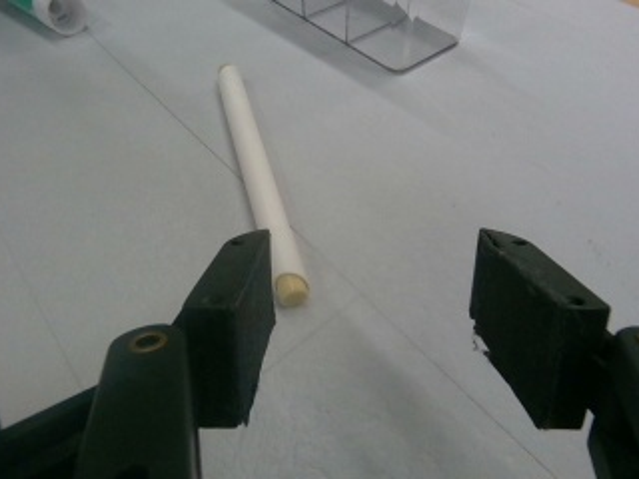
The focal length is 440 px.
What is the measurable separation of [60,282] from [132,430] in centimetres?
13.8

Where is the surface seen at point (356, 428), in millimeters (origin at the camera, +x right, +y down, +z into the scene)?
(11, 58, 133)

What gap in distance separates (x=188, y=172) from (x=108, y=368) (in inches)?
5.88

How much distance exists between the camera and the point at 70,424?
62 mm

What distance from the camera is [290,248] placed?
16.0 cm

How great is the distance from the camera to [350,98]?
0.762 feet

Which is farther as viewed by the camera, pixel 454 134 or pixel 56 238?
pixel 454 134

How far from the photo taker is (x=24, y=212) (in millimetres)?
188

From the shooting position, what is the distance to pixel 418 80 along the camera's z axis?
24.2 centimetres

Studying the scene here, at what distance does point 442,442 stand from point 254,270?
8.8 centimetres

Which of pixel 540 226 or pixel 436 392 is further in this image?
pixel 540 226

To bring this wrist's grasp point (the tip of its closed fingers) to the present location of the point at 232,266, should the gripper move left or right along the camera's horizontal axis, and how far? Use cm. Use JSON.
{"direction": "left", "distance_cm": 2.9}

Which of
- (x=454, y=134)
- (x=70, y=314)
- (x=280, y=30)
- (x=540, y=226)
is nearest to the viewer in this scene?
(x=70, y=314)

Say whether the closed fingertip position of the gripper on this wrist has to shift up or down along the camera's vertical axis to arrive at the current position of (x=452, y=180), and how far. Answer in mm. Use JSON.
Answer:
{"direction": "up", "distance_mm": 33}

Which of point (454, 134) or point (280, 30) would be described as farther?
point (280, 30)

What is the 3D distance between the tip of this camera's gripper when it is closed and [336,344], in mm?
48

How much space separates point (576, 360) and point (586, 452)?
8.4 cm

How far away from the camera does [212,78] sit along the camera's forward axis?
245 mm

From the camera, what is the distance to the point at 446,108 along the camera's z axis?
226 millimetres

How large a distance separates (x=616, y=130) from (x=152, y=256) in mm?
229

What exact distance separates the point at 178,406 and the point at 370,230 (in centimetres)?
13.2

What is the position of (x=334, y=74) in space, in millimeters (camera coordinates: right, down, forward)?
(9, -94, 246)

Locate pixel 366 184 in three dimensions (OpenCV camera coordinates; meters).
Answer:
(0.021, -0.025, 0.194)

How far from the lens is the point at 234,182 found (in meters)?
0.20

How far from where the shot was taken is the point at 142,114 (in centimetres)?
22.7

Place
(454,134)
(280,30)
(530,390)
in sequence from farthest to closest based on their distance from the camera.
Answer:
(280,30)
(454,134)
(530,390)

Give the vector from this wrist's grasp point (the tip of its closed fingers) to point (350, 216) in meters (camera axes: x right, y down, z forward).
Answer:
(0.000, -0.016, 0.071)
